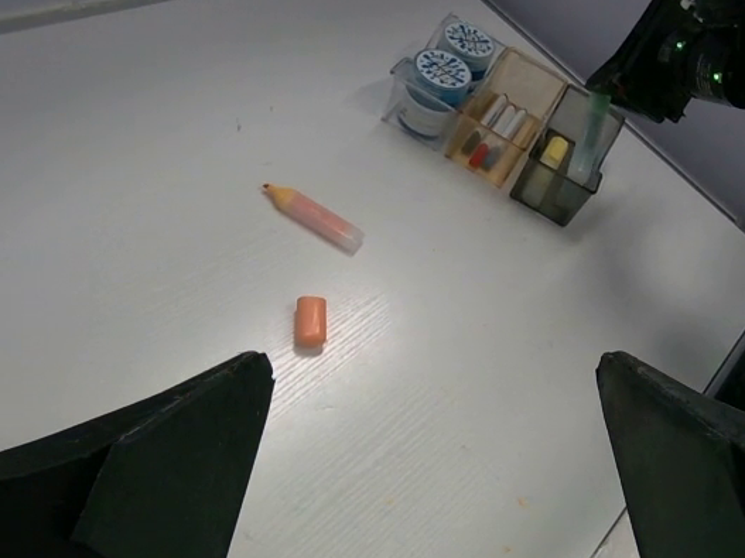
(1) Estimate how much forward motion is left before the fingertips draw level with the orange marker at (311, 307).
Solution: Around 0.197 meters
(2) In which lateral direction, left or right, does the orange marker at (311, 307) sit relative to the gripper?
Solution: Left
